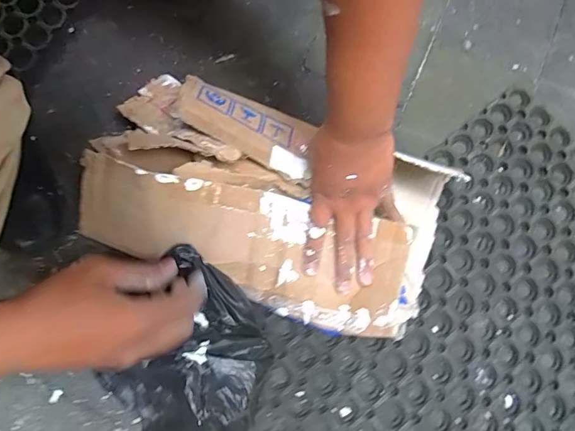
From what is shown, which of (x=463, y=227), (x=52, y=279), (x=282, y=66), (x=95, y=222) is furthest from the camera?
(x=282, y=66)

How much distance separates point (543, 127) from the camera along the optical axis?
0.570 m

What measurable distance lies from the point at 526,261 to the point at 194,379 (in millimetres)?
401

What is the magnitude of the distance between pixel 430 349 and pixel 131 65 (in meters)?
0.517

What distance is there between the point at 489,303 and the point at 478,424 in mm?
132

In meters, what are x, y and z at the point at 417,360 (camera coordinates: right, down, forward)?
(0.145, 0.162, 0.489)

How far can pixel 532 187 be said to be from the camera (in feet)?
1.804

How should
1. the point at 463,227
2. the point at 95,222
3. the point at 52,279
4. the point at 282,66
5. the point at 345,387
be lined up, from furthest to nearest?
the point at 282,66
the point at 463,227
the point at 345,387
the point at 95,222
the point at 52,279

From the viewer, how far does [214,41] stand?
0.611 metres

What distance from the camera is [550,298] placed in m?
0.512

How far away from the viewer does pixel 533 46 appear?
0.609 m

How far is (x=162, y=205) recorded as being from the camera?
41.0 centimetres

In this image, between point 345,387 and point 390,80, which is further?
point 345,387

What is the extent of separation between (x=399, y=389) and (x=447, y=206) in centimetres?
22.1

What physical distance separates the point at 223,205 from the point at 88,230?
0.135 meters

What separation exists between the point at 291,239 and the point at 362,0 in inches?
9.48

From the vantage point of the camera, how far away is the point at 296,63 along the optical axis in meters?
0.590

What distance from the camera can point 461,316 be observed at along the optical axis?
50.6cm

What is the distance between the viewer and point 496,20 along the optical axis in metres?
0.617

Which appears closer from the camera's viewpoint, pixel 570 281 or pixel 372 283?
pixel 372 283

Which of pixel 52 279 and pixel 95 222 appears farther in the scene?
pixel 95 222

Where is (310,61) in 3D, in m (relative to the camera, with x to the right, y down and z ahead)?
(0.031, -0.209, 0.591)

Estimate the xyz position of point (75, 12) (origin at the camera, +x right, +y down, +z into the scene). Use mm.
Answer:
(-285, -273, 585)
